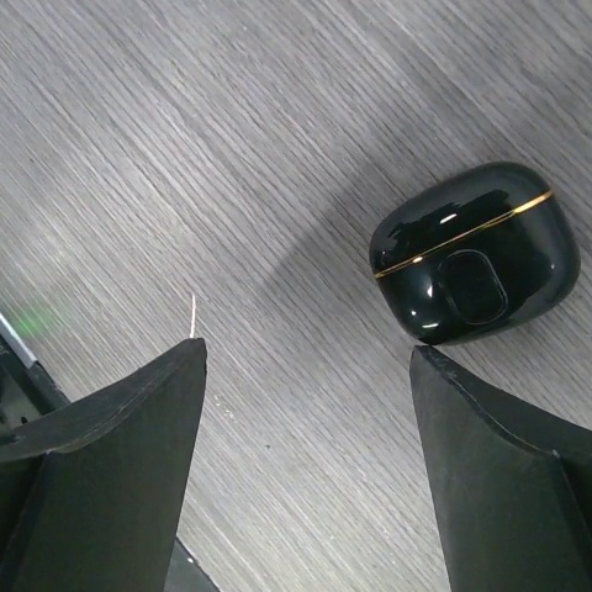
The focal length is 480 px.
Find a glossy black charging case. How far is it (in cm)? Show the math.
Location: (476, 255)
Edge pixels: (388, 300), (563, 212)
Apparent size = √((563 - 388)² + (300 - 212)²) = 196 px
Actual size ≈ 5.0 cm
Distance = focal length × actual size / apparent size = 480 × 5.0 / 196 = 12.2 cm
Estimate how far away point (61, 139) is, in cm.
20.5
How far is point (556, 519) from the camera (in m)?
0.06
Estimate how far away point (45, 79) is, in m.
0.20
